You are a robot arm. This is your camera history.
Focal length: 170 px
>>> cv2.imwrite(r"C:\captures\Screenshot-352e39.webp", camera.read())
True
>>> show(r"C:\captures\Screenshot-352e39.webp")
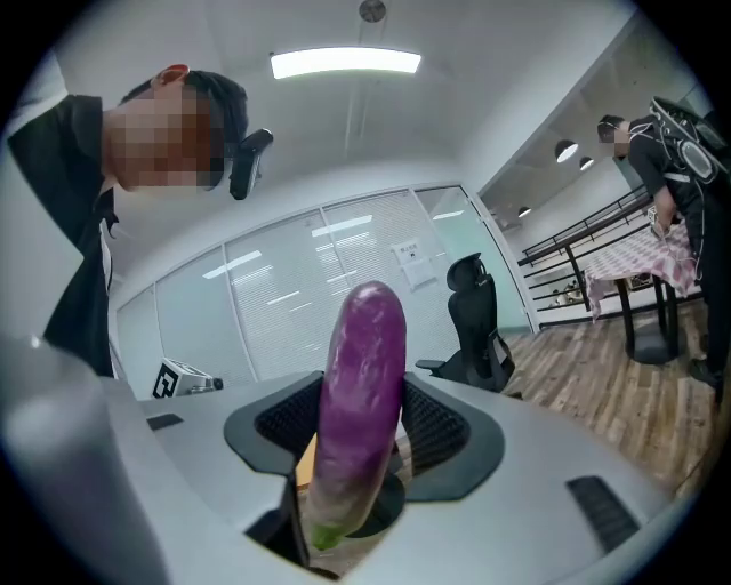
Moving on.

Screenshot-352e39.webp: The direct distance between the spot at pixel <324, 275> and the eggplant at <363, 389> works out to 5 feet.
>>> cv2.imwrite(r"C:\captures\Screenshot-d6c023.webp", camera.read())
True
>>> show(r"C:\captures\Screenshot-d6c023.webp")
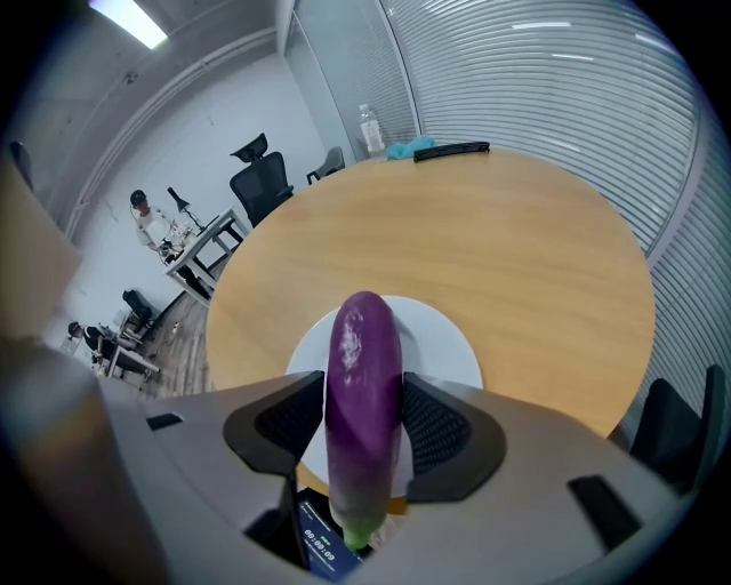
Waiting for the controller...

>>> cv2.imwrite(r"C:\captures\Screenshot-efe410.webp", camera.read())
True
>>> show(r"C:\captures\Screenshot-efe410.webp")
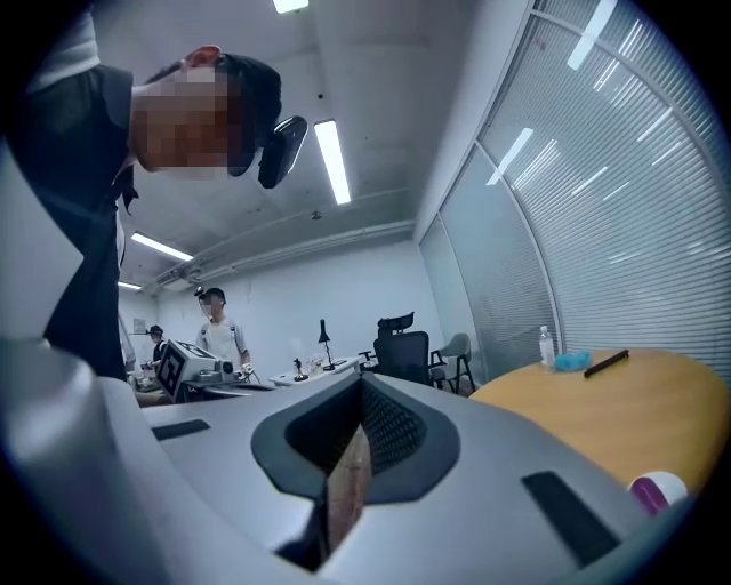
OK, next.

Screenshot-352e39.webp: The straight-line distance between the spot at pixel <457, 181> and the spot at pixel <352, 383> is 10 feet.
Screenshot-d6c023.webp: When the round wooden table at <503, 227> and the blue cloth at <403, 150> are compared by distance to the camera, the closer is the round wooden table.
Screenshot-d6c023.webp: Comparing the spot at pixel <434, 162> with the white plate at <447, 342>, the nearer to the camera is the white plate at <447, 342>.
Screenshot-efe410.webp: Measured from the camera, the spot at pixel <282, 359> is 10 feet away.
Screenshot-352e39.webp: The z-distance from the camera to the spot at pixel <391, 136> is 7 feet.
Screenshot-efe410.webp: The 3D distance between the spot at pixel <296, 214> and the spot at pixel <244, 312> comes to 8 feet.
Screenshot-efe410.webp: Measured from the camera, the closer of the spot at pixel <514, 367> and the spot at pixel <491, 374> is the spot at pixel <514, 367>.
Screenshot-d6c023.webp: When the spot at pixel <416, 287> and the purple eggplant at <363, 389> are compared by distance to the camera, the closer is the purple eggplant at <363, 389>.
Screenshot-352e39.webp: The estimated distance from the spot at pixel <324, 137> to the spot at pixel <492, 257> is 9 feet.
